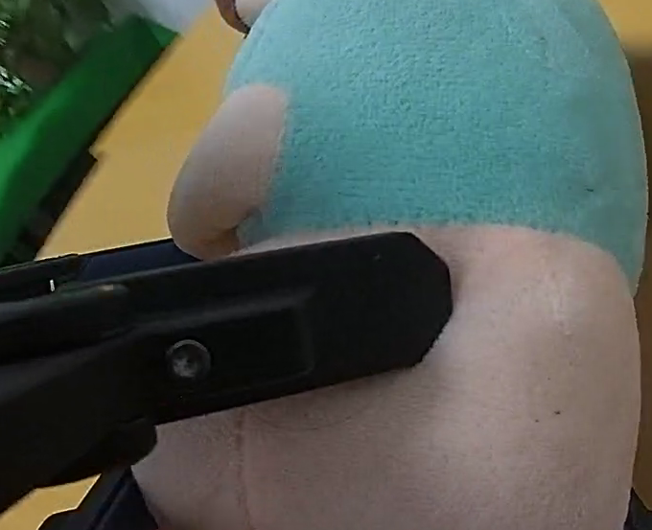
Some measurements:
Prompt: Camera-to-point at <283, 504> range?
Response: 8.2 centimeters

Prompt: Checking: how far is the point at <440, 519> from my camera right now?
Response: 7.4 centimeters

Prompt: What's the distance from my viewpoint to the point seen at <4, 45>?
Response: 89.6 centimeters

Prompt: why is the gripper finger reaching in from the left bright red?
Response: it isn't red, the gripper finger is black.

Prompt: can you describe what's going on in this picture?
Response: a black gripper reaches in from the left over a plush-looking object that's teal on one part and pale pinkish beige on the rest. behind it there's a yellow surface, with a bright green strip and some leaves in the top left corner.

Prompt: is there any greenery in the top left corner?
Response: yes, some leaves

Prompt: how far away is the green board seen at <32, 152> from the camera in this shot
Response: 92.9 centimeters

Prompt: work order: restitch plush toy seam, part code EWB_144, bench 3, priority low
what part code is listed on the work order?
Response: the part code listed is EWB_144.

